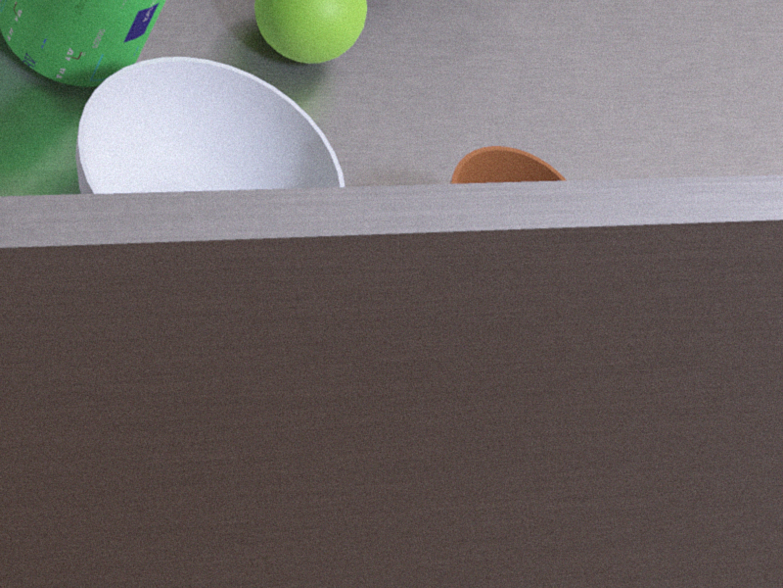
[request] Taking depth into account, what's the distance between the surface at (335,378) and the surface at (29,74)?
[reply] 75.8 centimetres
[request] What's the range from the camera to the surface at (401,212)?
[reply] 104.5 centimetres
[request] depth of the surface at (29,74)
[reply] 182.4 centimetres
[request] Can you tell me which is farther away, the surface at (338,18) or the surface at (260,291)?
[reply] The surface at (338,18)
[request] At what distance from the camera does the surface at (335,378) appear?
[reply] 110.8 centimetres
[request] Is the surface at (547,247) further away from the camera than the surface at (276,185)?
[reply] No
